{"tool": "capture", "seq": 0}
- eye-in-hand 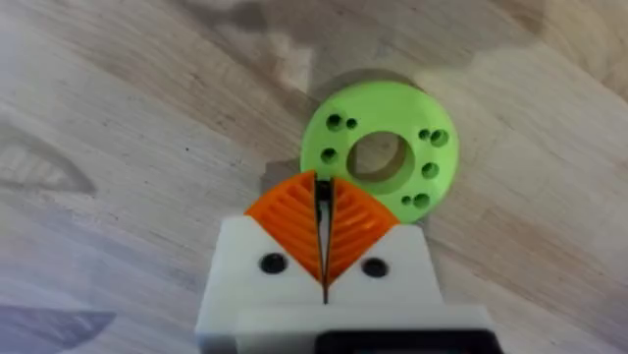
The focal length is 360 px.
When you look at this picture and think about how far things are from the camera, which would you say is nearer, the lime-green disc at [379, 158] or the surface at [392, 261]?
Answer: The surface at [392, 261]
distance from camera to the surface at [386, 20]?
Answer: Roughly 0.196 meters
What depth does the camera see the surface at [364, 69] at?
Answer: Roughly 0.204 meters
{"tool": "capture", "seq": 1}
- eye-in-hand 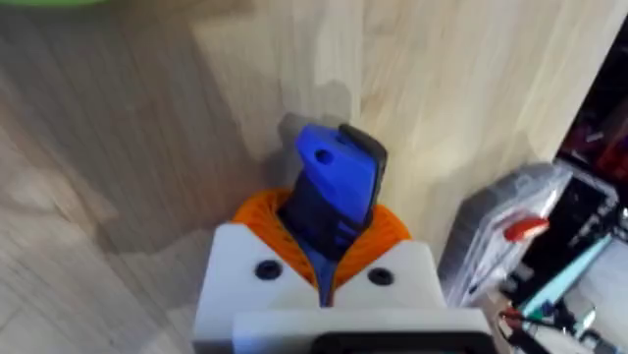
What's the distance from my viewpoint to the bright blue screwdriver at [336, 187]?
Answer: Roughly 0.166 meters
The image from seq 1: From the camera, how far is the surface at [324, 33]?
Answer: Roughly 0.150 meters
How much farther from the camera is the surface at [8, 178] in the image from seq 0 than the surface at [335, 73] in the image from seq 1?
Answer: 0.052 meters
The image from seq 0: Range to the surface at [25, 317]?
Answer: Roughly 0.249 meters
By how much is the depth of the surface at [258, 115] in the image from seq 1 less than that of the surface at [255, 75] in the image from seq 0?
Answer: 0.048 meters
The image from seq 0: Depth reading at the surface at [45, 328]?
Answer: Roughly 0.253 meters
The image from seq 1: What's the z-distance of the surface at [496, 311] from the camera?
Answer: Roughly 0.533 meters
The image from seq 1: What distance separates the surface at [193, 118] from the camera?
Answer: Roughly 0.137 meters
